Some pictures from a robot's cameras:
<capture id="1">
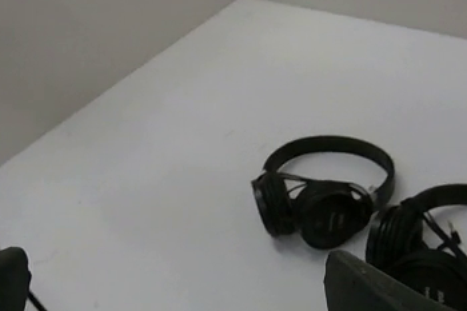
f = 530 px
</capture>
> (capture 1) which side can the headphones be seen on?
right
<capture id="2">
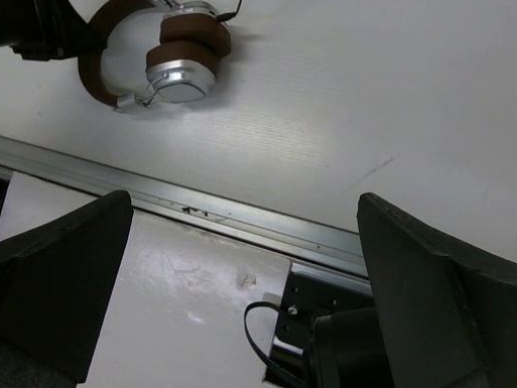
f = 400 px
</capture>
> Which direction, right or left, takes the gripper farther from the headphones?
right
